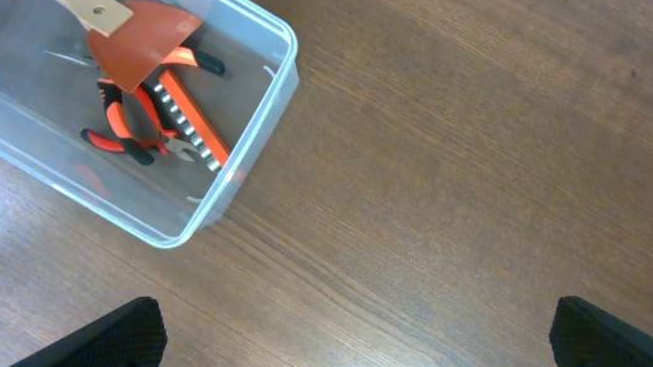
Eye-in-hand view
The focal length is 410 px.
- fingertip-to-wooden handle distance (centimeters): 40.5
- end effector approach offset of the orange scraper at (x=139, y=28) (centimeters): 31.7
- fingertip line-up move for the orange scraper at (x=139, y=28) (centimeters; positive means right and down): [-19.7, -3.5]
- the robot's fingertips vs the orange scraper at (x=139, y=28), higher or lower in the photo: lower
